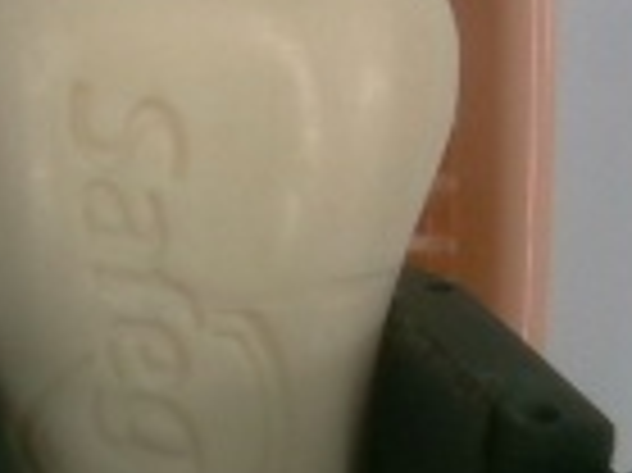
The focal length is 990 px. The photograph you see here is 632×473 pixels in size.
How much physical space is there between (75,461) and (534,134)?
110 mm

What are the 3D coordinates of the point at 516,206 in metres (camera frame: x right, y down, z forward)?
(0.030, -0.005, 0.172)

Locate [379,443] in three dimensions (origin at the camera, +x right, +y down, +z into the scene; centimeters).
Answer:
(0.5, 1.9, 9.4)

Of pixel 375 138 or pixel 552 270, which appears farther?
pixel 552 270

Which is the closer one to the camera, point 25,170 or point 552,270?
point 25,170

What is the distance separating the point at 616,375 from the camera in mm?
209

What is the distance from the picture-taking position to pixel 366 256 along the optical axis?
0.09 m

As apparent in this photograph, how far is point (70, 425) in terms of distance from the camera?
3.20 inches

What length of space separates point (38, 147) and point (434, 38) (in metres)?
0.04

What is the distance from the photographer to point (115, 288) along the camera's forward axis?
80 millimetres

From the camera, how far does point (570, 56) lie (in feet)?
0.63

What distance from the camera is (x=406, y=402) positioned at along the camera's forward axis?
9.0cm

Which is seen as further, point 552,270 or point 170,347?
point 552,270

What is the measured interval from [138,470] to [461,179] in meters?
0.10

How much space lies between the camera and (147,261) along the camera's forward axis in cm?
8.0

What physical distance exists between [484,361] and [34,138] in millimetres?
41

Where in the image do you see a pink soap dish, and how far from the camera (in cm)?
[493,65], 16.6 cm

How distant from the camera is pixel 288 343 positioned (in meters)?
0.09
